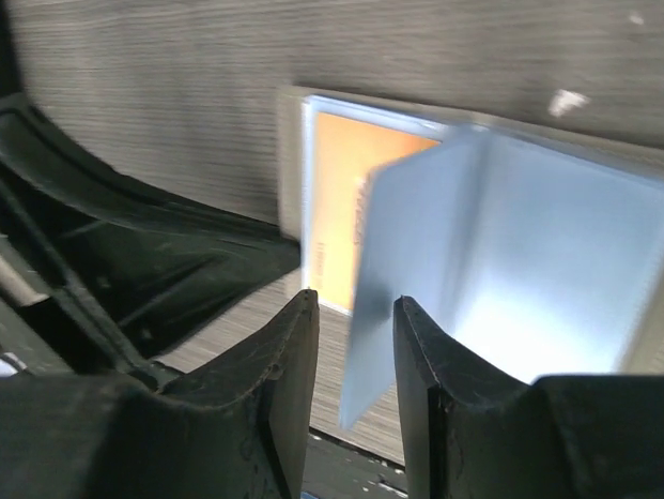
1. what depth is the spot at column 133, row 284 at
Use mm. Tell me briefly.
I'd say 182 millimetres.
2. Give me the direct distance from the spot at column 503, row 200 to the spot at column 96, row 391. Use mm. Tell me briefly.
About 134 millimetres apart.
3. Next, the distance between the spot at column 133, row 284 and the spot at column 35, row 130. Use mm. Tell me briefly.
Roughly 62 millimetres in a straight line.
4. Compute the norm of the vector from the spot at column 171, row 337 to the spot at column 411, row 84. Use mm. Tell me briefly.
About 138 millimetres, straight-line.
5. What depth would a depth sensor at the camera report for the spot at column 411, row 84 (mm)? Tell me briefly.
I'd estimate 165 millimetres.
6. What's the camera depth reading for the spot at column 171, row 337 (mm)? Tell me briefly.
I'd say 195 millimetres.
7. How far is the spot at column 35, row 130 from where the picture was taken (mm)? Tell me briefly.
Its depth is about 160 millimetres.
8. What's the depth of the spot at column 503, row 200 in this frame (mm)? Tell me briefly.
144 millimetres, roughly.
